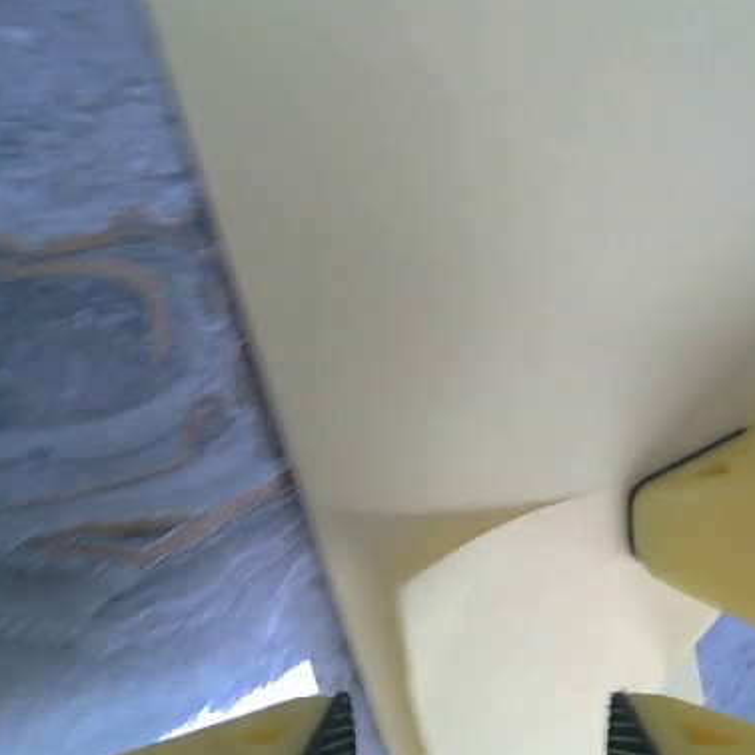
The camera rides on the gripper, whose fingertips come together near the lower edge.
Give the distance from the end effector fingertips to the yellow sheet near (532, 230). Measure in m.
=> 0.080
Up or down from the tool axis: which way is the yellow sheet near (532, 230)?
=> up
